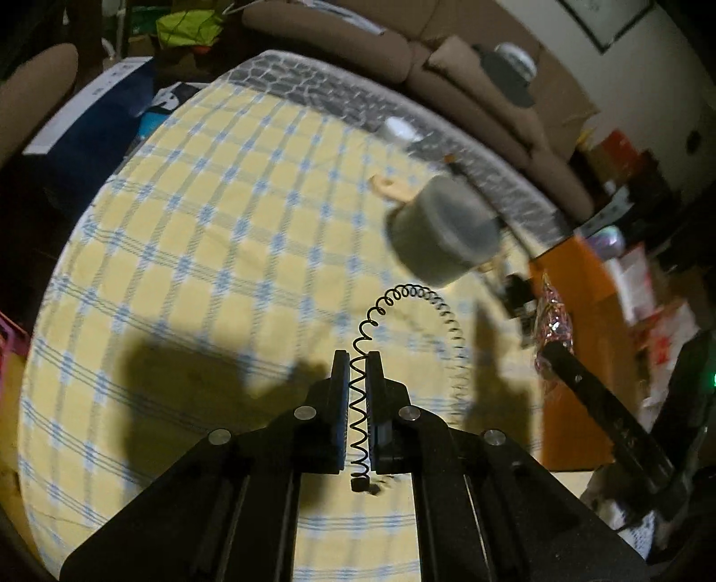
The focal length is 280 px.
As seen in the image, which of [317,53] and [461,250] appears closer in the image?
[461,250]

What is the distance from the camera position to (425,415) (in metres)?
0.077

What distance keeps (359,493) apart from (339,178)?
252 millimetres

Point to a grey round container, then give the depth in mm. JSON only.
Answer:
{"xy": [443, 228], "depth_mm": 187}

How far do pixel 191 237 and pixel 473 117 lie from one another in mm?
963

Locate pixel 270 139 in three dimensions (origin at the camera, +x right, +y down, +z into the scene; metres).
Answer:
(-0.080, -0.141, 0.224)

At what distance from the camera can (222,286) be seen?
158 millimetres

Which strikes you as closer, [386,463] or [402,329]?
[386,463]

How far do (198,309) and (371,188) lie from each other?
18.8 cm

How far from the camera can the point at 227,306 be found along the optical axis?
0.507ft

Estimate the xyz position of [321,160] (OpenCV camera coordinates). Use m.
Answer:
(-0.033, -0.122, 0.241)

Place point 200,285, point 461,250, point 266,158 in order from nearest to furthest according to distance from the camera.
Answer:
point 200,285, point 461,250, point 266,158

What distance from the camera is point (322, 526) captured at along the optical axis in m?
0.122

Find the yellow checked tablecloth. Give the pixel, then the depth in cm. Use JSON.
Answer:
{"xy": [202, 269], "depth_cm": 15.5}

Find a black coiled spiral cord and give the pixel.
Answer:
(404,289)

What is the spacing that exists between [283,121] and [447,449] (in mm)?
298

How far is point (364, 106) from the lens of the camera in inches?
12.93

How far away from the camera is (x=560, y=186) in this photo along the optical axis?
0.973m

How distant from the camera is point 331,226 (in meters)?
0.213

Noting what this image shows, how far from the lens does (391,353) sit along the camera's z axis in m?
0.191
